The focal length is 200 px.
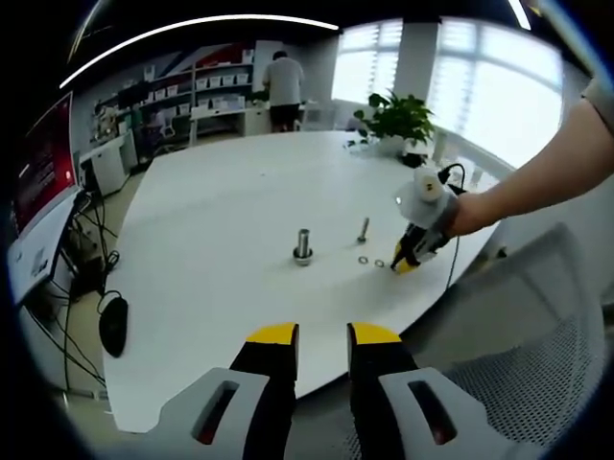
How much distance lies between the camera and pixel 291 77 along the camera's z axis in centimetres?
203.0

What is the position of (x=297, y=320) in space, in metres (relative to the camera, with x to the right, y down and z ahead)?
(-0.033, 0.125, 0.274)

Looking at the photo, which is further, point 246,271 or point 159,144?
point 159,144

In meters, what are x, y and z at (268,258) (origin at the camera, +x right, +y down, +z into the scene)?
(-0.096, 0.044, 0.360)

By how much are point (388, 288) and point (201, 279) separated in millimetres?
324

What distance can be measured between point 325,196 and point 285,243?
0.214m

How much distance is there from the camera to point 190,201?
0.476 meters

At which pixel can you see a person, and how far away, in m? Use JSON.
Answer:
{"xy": [284, 88], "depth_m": 2.106}

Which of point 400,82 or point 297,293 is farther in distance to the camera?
point 400,82

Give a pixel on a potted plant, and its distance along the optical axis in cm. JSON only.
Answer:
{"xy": [395, 117], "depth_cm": 79.1}

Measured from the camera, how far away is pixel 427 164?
3.173 feet

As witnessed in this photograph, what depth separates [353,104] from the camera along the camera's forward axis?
3.133 m

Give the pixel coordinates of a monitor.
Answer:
[43, 182]

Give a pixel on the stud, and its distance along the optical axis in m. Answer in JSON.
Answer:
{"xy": [303, 245], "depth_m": 0.334}

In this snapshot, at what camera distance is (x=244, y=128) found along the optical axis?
8.341 ft

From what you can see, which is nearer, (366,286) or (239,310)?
(239,310)

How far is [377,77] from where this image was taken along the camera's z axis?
98.59 inches

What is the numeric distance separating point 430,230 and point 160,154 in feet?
14.719

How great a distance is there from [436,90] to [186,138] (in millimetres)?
4716

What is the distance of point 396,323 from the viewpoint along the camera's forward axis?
281mm

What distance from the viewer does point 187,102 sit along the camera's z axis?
10.437 feet
